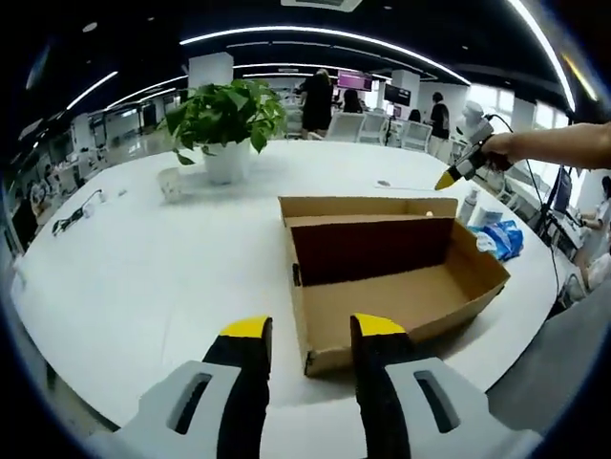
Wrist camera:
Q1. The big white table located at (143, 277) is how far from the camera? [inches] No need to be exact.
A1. 10 in

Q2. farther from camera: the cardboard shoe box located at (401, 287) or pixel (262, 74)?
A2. Pixel (262, 74)

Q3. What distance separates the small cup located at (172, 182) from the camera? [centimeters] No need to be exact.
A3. 42 cm

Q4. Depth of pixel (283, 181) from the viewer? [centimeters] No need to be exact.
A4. 56 cm

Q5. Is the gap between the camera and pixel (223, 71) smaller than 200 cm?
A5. No

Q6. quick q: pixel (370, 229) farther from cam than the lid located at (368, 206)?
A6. No

